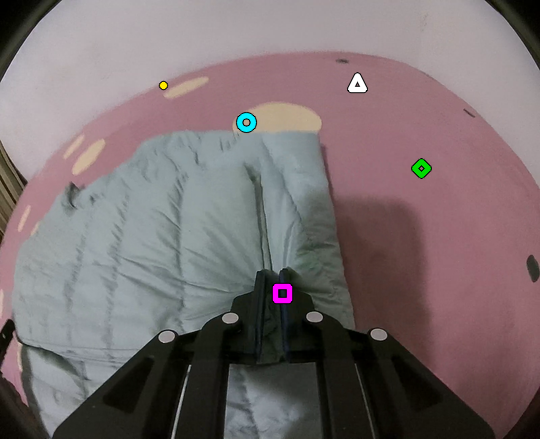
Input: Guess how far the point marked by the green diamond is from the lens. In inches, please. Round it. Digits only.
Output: 7
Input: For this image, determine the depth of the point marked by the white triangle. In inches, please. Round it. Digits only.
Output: 11
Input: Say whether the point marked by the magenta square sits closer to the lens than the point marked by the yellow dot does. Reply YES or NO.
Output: YES.
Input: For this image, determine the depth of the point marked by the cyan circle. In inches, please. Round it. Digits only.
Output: 9
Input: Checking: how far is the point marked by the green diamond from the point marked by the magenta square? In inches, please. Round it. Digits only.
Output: 8
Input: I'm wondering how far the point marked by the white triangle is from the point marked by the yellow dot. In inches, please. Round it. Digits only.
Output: 19
